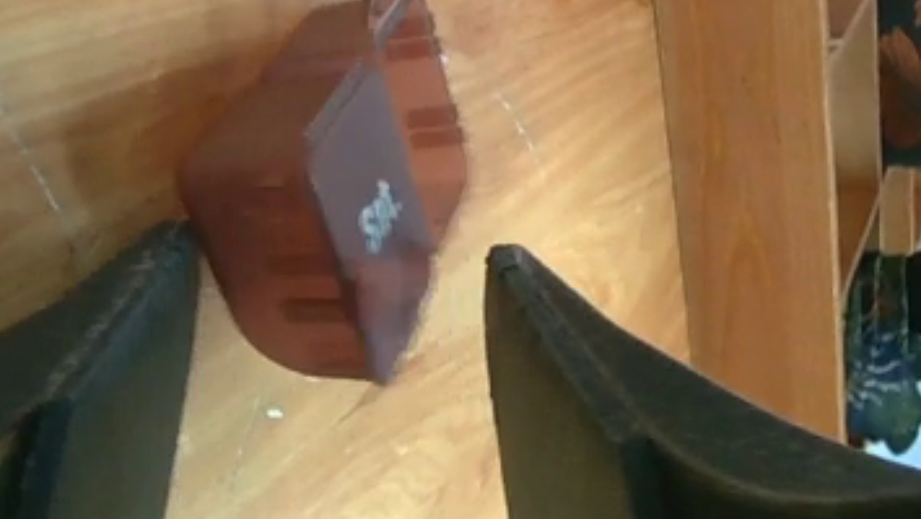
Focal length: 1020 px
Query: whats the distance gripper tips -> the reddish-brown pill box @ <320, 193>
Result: About 25 millimeters from the reddish-brown pill box.
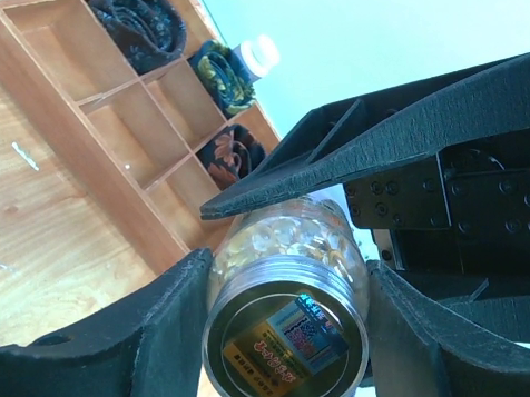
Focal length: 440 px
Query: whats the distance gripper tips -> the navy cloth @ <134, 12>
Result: About 368 millimeters from the navy cloth @ <134, 12>.
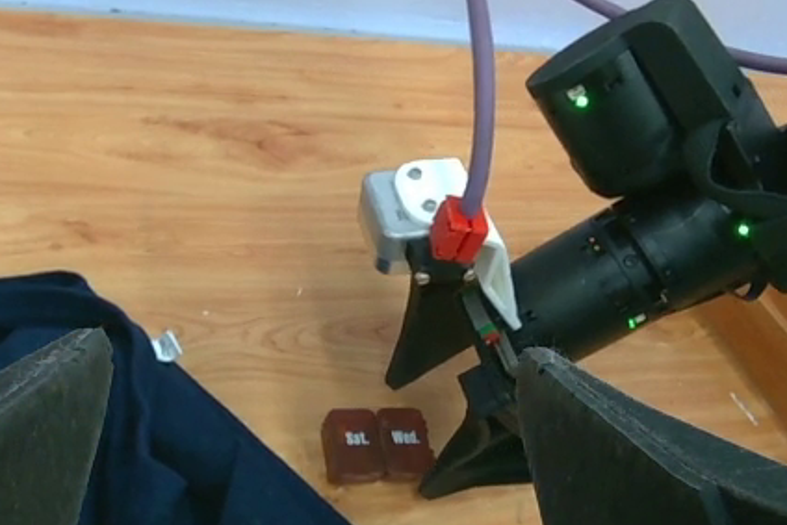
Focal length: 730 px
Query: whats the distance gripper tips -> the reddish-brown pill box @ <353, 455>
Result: About 252 millimeters from the reddish-brown pill box @ <353, 455>.
